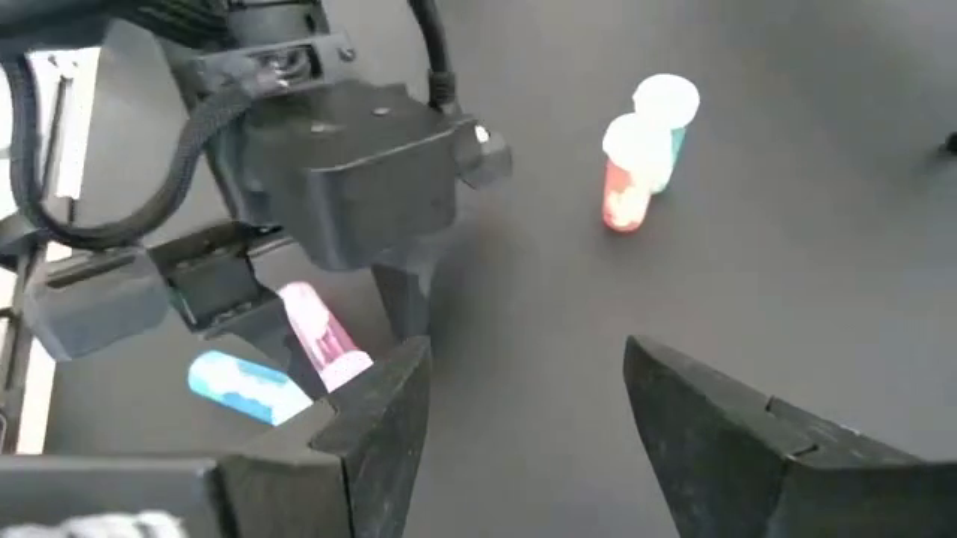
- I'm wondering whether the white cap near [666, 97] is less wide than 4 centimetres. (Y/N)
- Y
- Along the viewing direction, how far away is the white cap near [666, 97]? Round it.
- 22 centimetres
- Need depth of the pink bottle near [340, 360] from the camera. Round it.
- 22 centimetres
